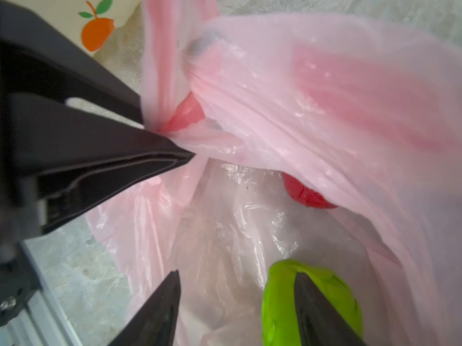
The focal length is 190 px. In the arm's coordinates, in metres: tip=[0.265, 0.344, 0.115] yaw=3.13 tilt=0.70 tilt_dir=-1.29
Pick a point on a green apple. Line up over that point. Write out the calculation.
Green apple: at (278, 295)
Going straight down, the gripper lands at: (266, 249)
Error right in the picture ≈ 0.013 m
Error up in the picture ≈ -0.024 m
Picture right, in the arm's axes = (cos(yaw), sin(yaw)) = (cos(3.13), sin(3.13)) = (-1.000, 0.012)
Picture up, in the arm's axes = (-sin(yaw), cos(yaw)) = (-0.012, -1.000)
Move = error right * picture right + error up * picture up = 0.013 * (-1.000, 0.012) + (-0.024) * (-0.012, -1.000) = (-0.013, 0.024) m
Target = tip + move = (0.265, 0.344) + (-0.013, 0.024) = (0.252, 0.368) m
Distance to move = sqrt((-0.013)^2 + 0.024^2) = 0.027 m
Already lined up (within 0.02 m)? 0.027 >= 0.02, so no
